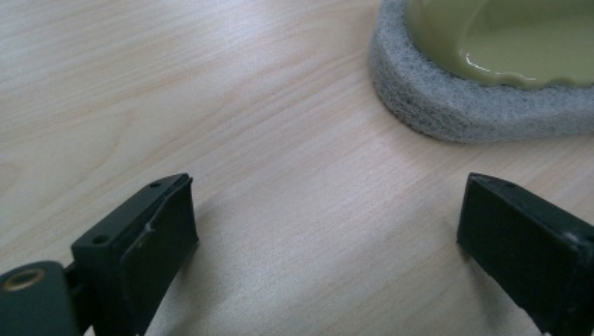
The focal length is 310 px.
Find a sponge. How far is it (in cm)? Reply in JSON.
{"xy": [457, 109], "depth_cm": 10.0}
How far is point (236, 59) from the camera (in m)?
0.138
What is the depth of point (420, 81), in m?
0.104
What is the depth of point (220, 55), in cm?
13.9
